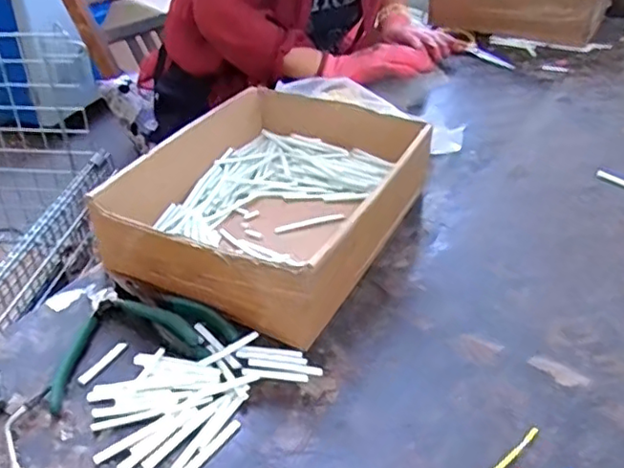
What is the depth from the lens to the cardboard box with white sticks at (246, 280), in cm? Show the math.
Edge pixels: (89, 192), (348, 295)
Physical size across the line of sight: about 30.1 cm
Apparent size = sqrt((348 - 89)^2 + (295 - 192)^2) = 279 px
Focal length: about 620 px
Depth = focal length * physical size / apparent size = 620 * 30.1 / 279 = 66.9 cm
